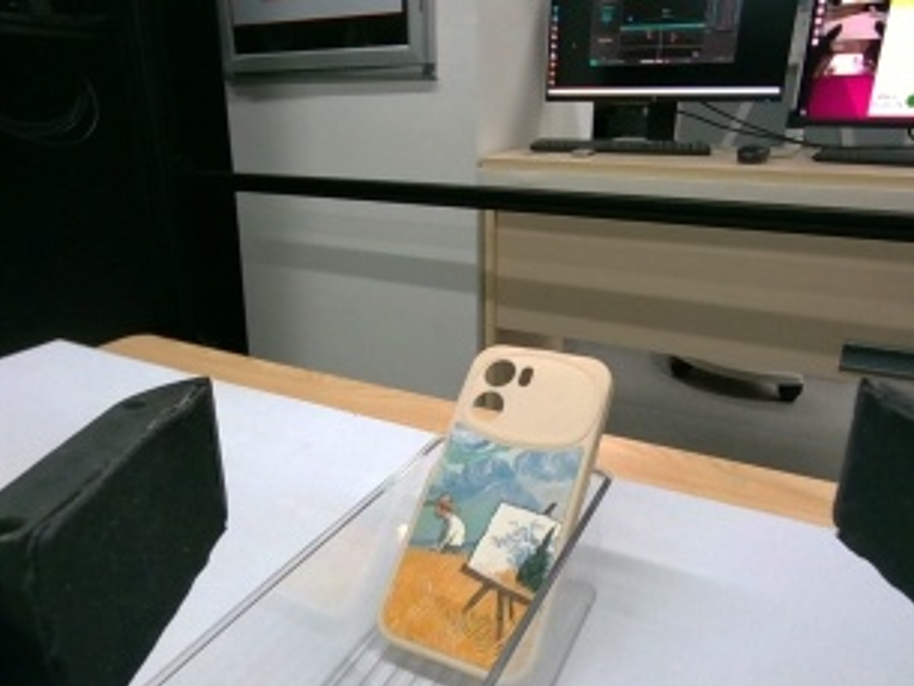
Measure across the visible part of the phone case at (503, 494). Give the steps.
Actual span ≈ 16.5 cm
Edge pixels: (439, 661), (557, 354)
Span in pixels = √((557 − 439)² + (661 − 354)²) = 329 px
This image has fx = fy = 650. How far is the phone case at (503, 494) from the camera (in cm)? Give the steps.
Depth = focal length × actual span ÷ span in pixels = 650 × 16.5 ÷ 329 = 32.6 cm
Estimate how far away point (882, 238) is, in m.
0.940
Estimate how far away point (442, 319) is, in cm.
171.1
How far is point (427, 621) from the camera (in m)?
0.302
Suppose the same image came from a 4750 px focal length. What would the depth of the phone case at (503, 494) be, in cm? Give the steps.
Depth = focal length × actual span ÷ span in pixels = 4750 × 16.5 ÷ 329 = 238.2 cm
